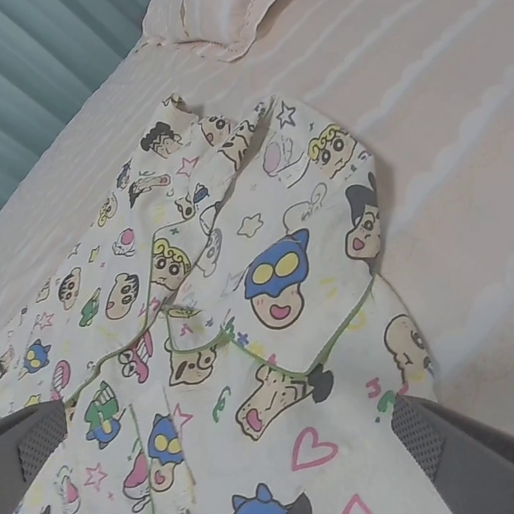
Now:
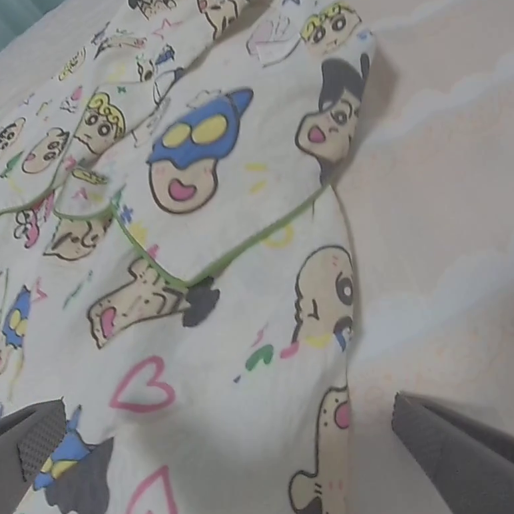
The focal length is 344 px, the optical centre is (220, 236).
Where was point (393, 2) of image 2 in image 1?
[363, 97]
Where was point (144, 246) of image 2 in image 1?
[265, 357]
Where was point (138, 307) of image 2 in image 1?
[279, 400]
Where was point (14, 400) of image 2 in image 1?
[198, 502]
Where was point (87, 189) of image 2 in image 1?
[188, 324]
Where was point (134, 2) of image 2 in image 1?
[145, 145]
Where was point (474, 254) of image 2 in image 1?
[486, 288]
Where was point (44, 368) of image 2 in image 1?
[220, 469]
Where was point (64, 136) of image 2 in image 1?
[133, 279]
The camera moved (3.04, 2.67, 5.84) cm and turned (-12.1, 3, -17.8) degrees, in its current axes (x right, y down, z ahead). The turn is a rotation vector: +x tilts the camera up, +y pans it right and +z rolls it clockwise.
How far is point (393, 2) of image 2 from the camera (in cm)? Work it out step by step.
In image 1: (363, 97)
Lens distortion: too large to triangulate
Estimated depth ≈ 18.9 cm
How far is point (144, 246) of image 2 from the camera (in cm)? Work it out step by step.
In image 1: (265, 357)
Lens distortion: small
Without the rotation = (265, 357) rotated by (12.1, -3, 17.8) degrees = (219, 285)
Disparity in x = 219 - 144 = 75 px
Pixels from centre = 219 - 220 = -1 px
Depth = (focal length · move right - pixels from centre · move ahead) / disparity = (344 · 3.04 - (-1) · 5.84) / 75 = (1045.76 - (-5.84)) / 75 = 1051.6 / 75 = 14.0 cm
